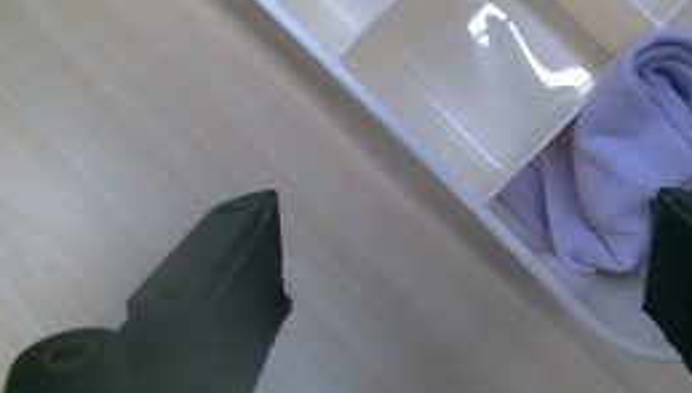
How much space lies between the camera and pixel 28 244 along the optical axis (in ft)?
0.81

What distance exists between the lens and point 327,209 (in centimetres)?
21.8

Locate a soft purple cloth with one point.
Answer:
(661, 156)

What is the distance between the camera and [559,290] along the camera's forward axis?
12.6cm

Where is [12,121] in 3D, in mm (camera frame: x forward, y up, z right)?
(245, 30, -131)

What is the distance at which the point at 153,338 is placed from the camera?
0.07 meters

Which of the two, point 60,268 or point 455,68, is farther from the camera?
point 60,268

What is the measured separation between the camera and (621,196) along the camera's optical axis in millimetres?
147

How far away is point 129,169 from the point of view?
0.23m

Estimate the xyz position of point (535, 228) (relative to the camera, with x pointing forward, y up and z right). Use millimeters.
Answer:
(190, -11, 64)

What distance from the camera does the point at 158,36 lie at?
22.8 cm

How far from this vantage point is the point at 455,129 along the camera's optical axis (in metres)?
0.20

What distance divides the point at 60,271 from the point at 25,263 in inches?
0.60

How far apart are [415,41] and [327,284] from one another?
9.5cm

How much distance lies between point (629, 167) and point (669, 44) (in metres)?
0.03

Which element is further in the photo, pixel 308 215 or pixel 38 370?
pixel 308 215

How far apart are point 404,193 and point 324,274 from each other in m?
0.04

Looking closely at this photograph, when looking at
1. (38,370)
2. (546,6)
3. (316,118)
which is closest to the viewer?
(38,370)
